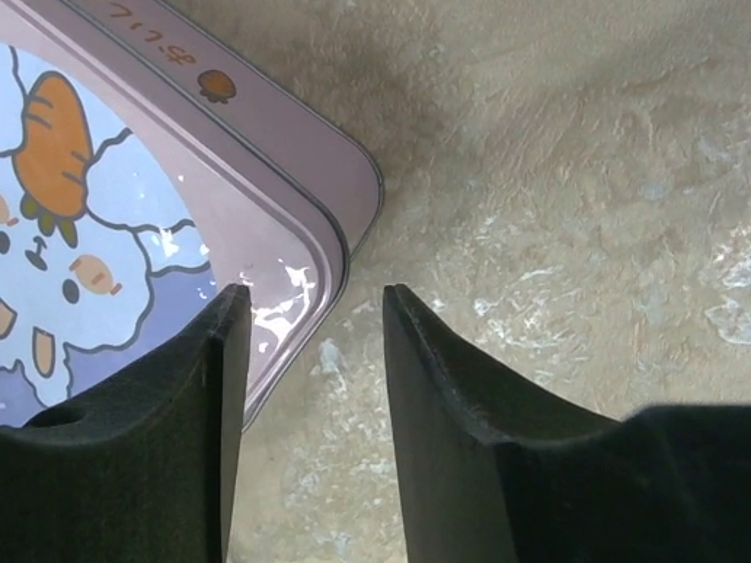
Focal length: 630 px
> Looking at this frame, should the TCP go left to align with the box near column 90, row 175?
yep
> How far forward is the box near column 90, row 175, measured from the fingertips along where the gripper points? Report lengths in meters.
about 0.049 meters
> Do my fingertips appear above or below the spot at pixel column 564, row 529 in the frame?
above
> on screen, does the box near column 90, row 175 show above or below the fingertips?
above
